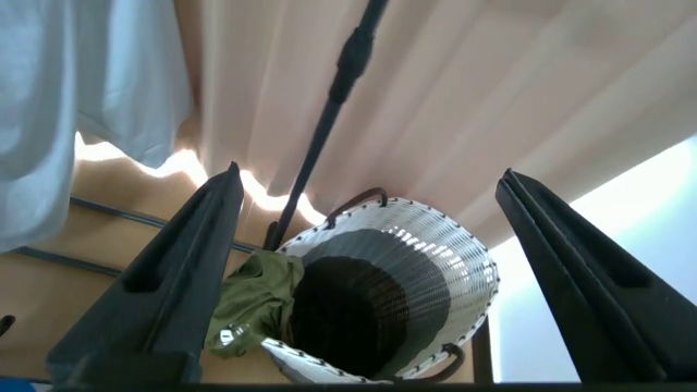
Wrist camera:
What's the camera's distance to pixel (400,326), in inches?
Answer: Looks like 37.0 in.
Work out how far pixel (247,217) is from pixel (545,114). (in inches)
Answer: The distance is about 31.7 in.
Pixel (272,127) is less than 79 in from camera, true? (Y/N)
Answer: Y
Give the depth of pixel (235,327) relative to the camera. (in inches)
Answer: I'd say 21.2 in.
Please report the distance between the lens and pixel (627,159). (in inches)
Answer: It's about 26.8 in away.
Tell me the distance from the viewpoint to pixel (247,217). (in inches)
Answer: Depth: 41.4 in.
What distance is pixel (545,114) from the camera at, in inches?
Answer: About 26.4 in.
